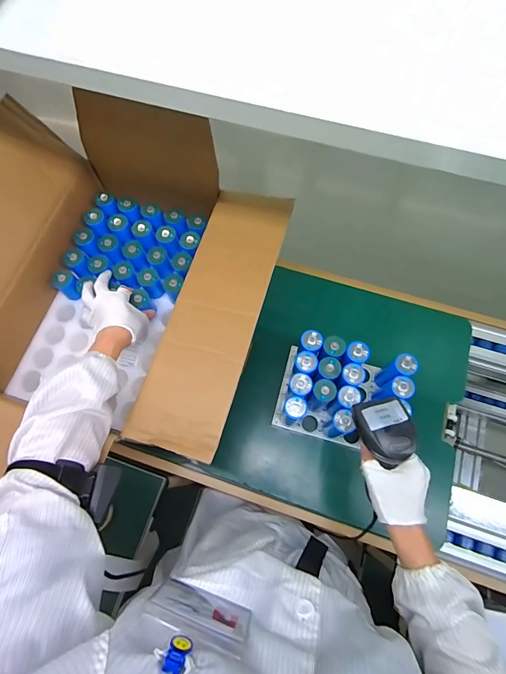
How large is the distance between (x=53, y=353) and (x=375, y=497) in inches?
23.99

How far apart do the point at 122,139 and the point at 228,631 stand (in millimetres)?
760

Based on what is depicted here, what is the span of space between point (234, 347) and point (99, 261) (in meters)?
0.35

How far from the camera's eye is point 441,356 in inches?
32.97

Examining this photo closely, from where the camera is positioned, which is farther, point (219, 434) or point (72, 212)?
point (72, 212)

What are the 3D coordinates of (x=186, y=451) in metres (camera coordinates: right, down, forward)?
(-0.091, 0.157, 0.491)

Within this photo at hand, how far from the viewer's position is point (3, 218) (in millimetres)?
594

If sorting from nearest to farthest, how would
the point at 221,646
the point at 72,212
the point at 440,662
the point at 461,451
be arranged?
the point at 221,646, the point at 440,662, the point at 72,212, the point at 461,451

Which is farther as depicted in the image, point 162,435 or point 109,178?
point 109,178

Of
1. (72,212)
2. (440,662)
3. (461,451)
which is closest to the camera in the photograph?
(440,662)

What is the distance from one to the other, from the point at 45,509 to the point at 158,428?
177mm

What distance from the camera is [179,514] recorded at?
0.91 m

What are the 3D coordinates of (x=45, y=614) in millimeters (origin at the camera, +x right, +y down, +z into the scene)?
(-164, 220, 283)

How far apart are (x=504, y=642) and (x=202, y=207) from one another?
981 mm

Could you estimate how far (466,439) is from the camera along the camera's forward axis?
121.4 centimetres

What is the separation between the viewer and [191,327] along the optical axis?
57.1cm

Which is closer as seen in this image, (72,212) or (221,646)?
(221,646)

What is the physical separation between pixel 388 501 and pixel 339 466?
1.029 ft

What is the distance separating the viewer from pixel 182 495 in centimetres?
93.6

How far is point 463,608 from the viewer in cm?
41.4

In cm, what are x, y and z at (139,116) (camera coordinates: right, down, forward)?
(-19.6, -38.2, 61.7)

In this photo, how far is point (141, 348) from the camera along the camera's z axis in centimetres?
68.6

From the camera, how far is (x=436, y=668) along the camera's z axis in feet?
1.33
